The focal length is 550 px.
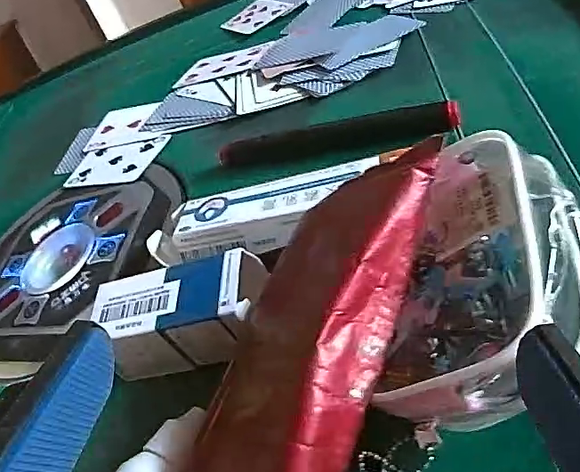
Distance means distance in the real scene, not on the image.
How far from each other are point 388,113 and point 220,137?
133 mm

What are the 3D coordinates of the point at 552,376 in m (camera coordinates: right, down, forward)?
(0.047, 0.027, 0.089)

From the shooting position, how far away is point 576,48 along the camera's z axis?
0.966 feet

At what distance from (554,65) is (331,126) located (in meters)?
0.14

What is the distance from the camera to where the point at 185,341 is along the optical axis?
219 mm

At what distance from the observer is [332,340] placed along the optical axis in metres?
0.15

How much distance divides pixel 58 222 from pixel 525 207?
1.100 feet

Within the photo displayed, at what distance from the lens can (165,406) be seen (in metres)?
0.23

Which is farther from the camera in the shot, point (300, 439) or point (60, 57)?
point (60, 57)

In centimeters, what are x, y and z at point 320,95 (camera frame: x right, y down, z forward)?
(2.1, -9.5, 36.3)

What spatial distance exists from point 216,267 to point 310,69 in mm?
218

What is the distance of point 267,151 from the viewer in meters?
0.33

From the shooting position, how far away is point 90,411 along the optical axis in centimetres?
9.9

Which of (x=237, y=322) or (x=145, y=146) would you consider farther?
(x=145, y=146)

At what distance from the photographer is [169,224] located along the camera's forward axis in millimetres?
298

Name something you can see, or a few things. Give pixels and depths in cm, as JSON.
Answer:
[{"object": "red pouch", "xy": [322, 361], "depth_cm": 15.0}]

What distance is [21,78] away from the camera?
65.24 inches

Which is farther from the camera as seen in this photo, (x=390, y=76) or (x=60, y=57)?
(x=60, y=57)
